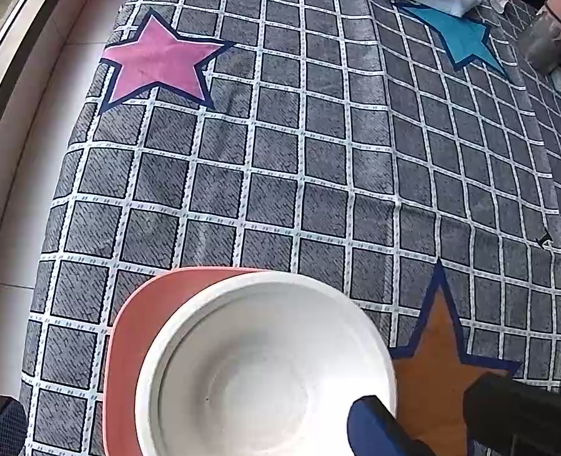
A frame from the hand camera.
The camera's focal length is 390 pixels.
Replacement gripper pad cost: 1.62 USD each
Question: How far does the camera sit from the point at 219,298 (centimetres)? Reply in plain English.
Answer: It's roughly 16.7 cm from the lens.

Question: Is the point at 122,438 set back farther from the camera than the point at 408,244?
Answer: no

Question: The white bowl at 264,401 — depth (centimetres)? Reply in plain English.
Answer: It's 18.7 cm away.

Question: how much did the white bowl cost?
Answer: Can't tell its price from the photo.

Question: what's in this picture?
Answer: A white bowl on top of a pink piece of tableware, on a grey checked cloth with colored stars, with dark gripper parts at the bottom edge.

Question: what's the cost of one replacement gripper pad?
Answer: 1.62 USD

